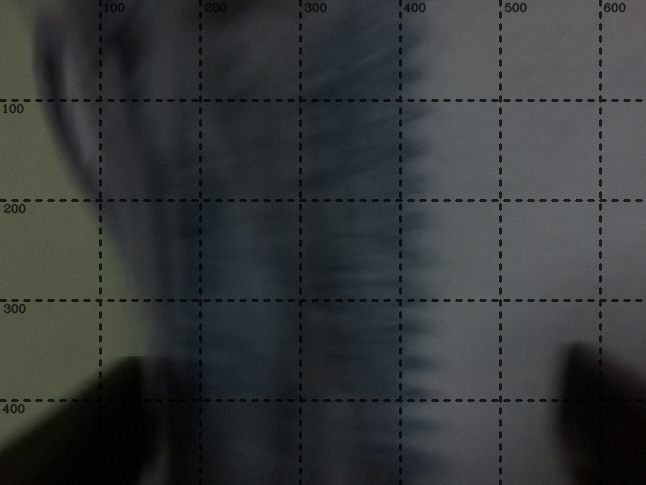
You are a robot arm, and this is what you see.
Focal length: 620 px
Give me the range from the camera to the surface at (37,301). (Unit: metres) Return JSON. {"result_m": 0.226}
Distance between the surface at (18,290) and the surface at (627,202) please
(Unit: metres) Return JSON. {"result_m": 0.221}
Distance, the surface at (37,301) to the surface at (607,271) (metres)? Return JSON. {"result_m": 0.205}
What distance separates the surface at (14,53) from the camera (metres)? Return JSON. {"result_m": 0.229}
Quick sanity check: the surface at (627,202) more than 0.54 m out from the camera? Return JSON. {"result": false}
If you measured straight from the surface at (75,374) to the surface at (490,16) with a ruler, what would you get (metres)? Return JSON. {"result_m": 0.197}
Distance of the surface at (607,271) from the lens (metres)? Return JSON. {"result_m": 0.224}
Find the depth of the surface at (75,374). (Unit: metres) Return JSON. {"result_m": 0.223}
